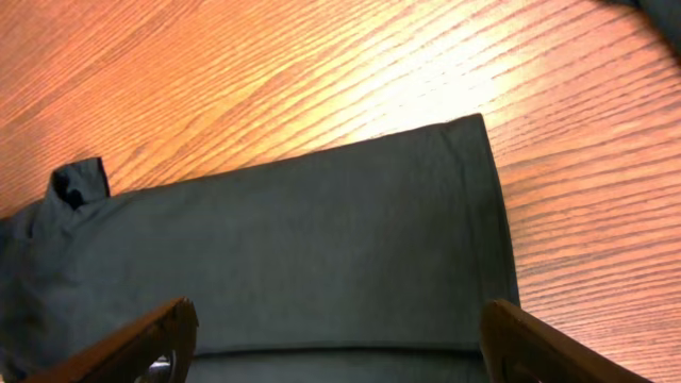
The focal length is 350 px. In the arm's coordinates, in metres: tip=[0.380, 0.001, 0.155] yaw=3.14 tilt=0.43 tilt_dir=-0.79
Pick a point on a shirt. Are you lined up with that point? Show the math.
Shirt: at (298, 245)
Going straight down, the gripper lands at: (408, 210)
Gap right in the picture ≈ -0.087 m
Gap up in the picture ≈ -0.034 m
Picture right, in the arm's axes = (cos(yaw), sin(yaw)) = (cos(3.14), sin(3.14)) = (-1.000, 0.002)
Picture up, in the arm's axes = (-sin(yaw), cos(yaw)) = (-0.002, -1.000)
Move = gap right × picture right + gap up × picture up = -0.087 × (-1.000, 0.002) + (-0.034) × (-0.002, -1.000) = (0.087, 0.034) m
Target = tip + move = (0.380, 0.001) + (0.087, 0.034) = (0.467, 0.035) m
Distance to move = √(0.087² + 0.034²) = 0.093 m
Lined up (within 0.02 m)? 0.093 ≥ 0.02, so no
